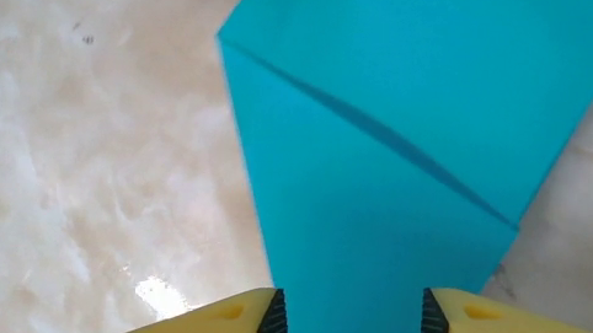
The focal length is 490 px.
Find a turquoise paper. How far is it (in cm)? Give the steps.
Position in the image: (416, 75)
Endpoints: (234, 12), (536, 190)
Apparent span = sqrt((536 - 234)^2 + (190 - 12)^2) = 351 px
True span: about 9.3 cm
Distance from the camera = focal length * true span / apparent span = 490 * 9.3 / 351 = 13.0 cm
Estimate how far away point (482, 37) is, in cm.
12.9
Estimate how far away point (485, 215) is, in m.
0.125
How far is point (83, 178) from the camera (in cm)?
18.0
